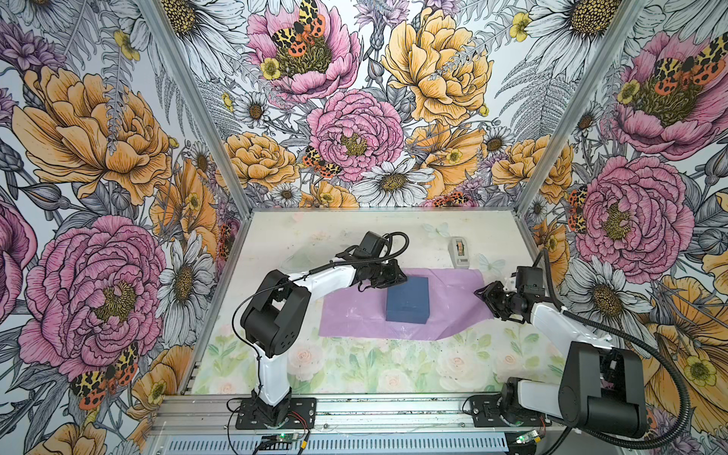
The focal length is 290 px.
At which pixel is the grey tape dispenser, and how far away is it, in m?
(458, 245), 1.061 m
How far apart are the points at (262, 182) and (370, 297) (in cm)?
65.5
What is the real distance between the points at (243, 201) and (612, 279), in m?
1.319
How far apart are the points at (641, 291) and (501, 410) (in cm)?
46.3
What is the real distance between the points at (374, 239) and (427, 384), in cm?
43.2
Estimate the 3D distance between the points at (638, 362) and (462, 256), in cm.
63.0
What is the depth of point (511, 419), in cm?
70.7
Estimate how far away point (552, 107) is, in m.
0.954
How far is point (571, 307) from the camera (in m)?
0.977
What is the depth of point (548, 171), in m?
1.104
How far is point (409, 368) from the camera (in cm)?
82.4
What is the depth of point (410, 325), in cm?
91.0
